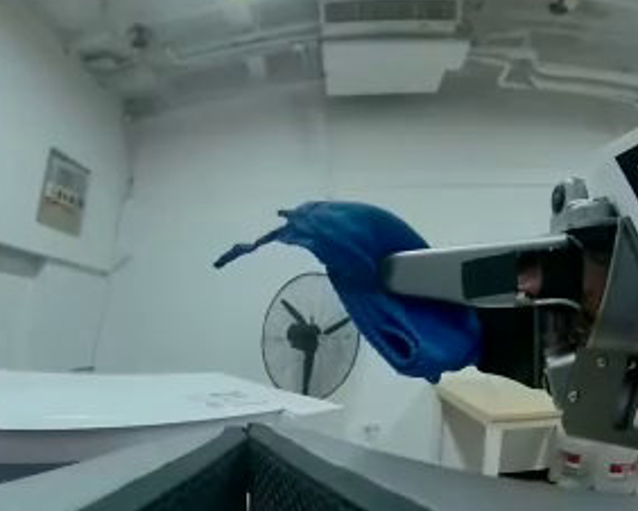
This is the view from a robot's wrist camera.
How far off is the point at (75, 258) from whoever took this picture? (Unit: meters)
approx. 2.108 m
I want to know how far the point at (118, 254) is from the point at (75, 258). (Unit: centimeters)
approx. 45.3 cm
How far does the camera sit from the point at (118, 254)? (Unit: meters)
approx. 2.547 m
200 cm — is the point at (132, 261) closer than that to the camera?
nope
